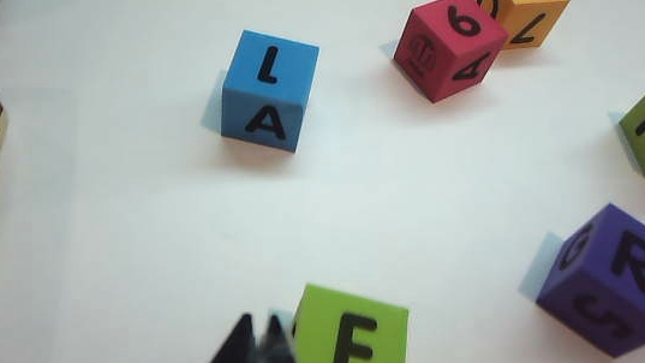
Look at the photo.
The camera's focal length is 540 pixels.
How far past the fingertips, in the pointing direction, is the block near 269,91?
Around 22.4 cm to go.
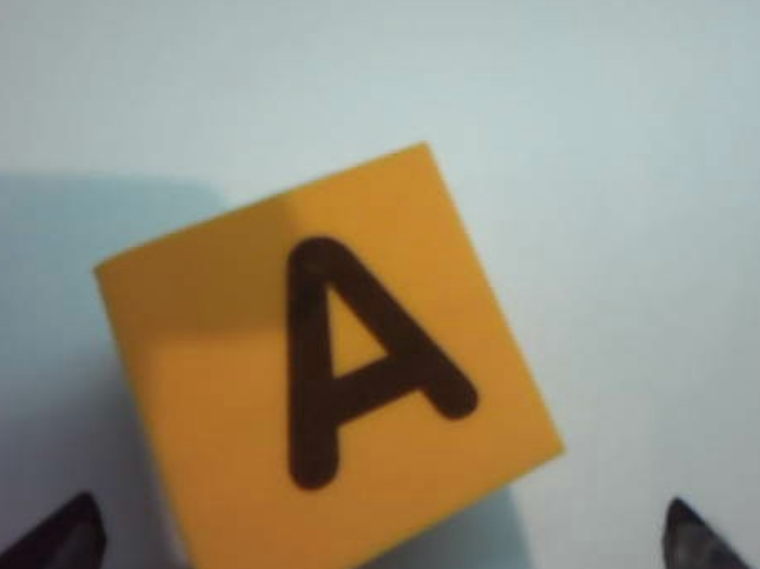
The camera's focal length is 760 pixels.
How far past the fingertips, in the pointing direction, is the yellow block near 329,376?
Around 0.9 cm to go.
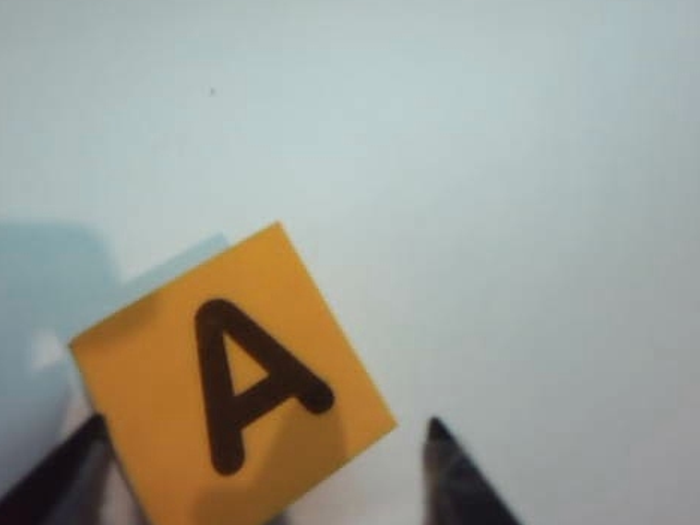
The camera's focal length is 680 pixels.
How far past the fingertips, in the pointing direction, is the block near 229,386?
Around 2.9 cm to go.
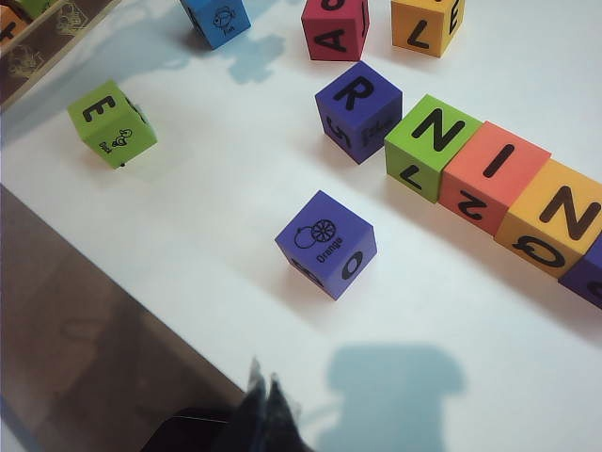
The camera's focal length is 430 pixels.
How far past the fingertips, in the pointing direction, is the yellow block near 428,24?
Around 36.3 cm to go.
